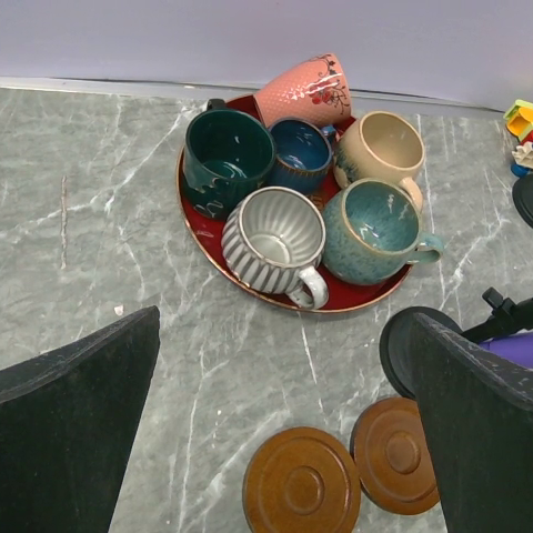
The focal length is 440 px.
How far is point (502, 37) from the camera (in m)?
0.624
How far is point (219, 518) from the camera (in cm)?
36.6
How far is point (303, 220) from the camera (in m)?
0.444
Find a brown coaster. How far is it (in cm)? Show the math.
Location: (302, 482)
Endpoints: (244, 480), (359, 480)
Size in the image = 359 - 244 = 115 px
Physical size ≈ 10.8 cm
Depth = focal length × physical size / size in the image = 440 × 10.8 / 115 = 41.3 cm
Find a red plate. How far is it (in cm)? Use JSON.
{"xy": [347, 297], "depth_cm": 48.2}
